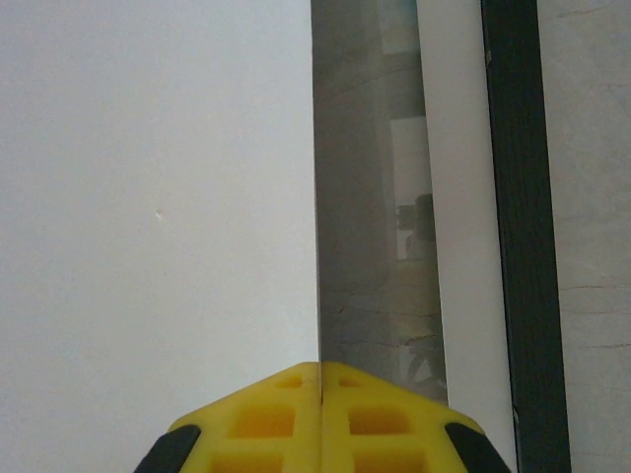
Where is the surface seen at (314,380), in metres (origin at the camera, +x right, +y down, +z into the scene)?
(0.001, 0.029, 0.079)

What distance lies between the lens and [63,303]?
230 mm

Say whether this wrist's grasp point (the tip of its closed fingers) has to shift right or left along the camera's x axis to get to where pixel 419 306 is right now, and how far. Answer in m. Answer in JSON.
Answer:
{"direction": "right", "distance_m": 0.050}

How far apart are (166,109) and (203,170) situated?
41 millimetres

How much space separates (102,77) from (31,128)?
58mm

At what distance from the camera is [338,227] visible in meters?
0.192

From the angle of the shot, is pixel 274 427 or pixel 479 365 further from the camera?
pixel 479 365

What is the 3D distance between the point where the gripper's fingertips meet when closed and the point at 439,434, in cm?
3.8

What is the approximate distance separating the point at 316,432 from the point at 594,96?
182mm

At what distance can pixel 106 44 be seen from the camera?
8.60 inches

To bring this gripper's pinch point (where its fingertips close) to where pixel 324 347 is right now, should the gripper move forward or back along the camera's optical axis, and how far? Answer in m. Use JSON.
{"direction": "forward", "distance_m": 0.103}

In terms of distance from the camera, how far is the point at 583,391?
168mm

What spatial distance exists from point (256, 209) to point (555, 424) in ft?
0.528

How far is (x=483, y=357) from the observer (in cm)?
17.8

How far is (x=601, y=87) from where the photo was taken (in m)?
0.163

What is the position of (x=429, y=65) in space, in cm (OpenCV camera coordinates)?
(5.5, -8.0, 17.9)

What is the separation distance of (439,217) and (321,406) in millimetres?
131

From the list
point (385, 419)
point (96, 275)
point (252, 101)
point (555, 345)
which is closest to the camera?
point (385, 419)

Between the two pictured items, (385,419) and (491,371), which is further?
(491,371)

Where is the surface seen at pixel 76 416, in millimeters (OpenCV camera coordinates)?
(-141, 107, 230)

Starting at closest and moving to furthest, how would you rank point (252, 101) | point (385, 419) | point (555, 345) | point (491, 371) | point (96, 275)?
point (385, 419)
point (555, 345)
point (491, 371)
point (252, 101)
point (96, 275)

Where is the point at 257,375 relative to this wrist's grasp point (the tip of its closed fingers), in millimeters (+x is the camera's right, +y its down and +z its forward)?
(-29, 37, 110)

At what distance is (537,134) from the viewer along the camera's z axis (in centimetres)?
14.9

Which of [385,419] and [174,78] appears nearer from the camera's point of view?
[385,419]

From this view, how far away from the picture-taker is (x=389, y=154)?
7.28 inches

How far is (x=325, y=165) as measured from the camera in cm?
19.2

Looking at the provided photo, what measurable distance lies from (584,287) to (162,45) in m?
0.241
